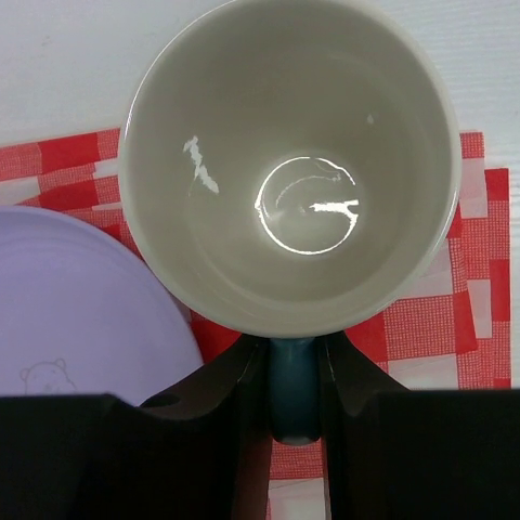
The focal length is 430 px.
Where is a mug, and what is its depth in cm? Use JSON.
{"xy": [290, 148], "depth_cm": 14.6}
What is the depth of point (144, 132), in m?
0.110
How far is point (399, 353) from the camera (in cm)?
19.9
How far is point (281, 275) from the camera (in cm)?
13.8
